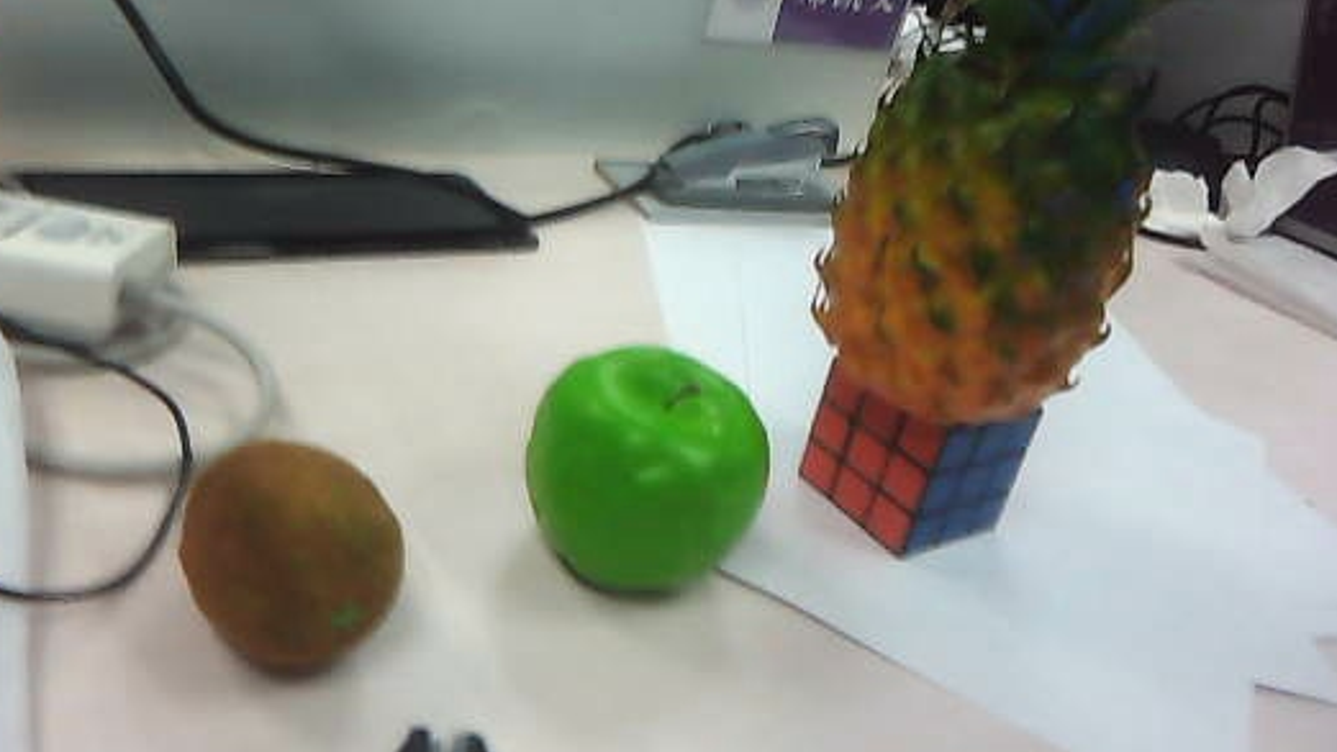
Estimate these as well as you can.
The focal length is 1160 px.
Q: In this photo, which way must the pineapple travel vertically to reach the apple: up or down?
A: Down.
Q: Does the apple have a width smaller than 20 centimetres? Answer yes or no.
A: Yes.
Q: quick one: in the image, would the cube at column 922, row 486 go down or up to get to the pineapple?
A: Up.
